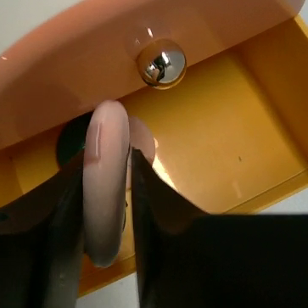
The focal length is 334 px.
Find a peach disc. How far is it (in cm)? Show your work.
Position in the image: (106, 158)
Opposite edges: (98, 266), (110, 101)
Span in the image = √((110 − 98)² + (266 − 101)²) = 165 px
Physical span ≈ 5.7 cm
Distance from the camera = focal length × physical span / span in the image = 334 × 5.7 / 165 = 11.5 cm
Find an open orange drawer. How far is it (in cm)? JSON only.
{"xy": [260, 107], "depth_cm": 26.6}
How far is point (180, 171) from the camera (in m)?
0.254
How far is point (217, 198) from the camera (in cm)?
24.9
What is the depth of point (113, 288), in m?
0.314
